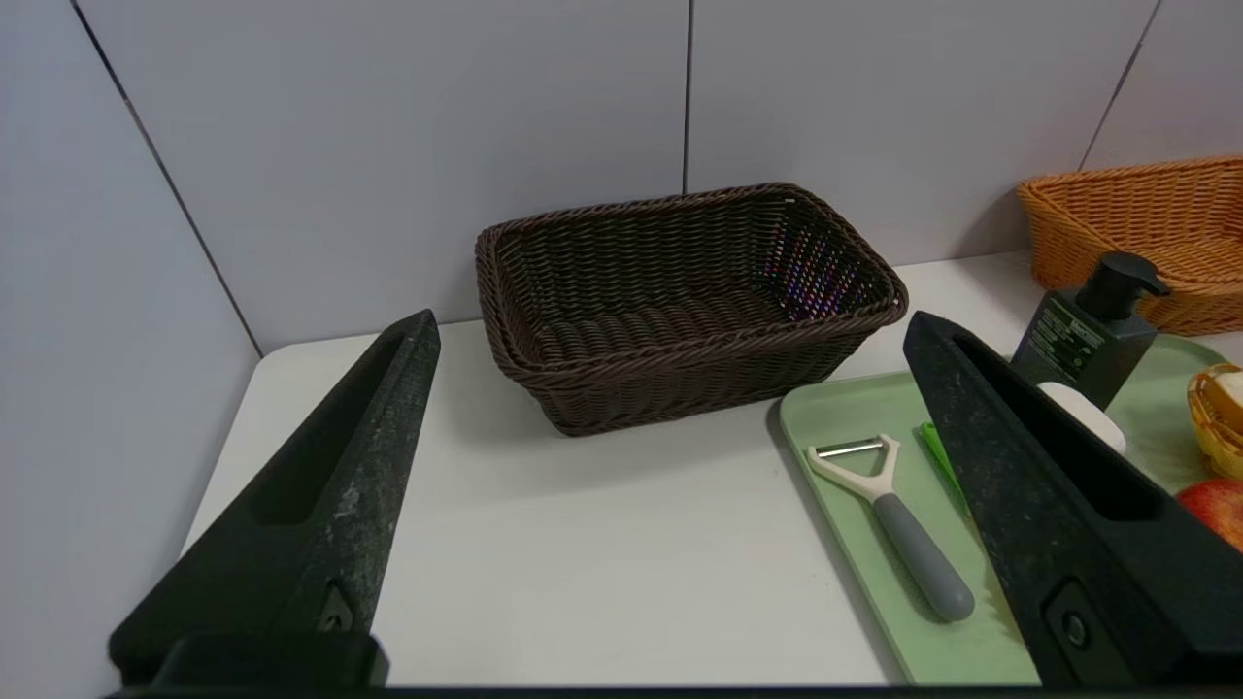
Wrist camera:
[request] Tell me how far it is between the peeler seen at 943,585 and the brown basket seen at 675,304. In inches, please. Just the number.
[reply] 12.7
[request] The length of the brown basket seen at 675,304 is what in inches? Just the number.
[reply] 11.6
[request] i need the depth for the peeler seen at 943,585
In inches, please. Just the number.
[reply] 14.0
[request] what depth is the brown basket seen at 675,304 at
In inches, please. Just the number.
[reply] 23.2
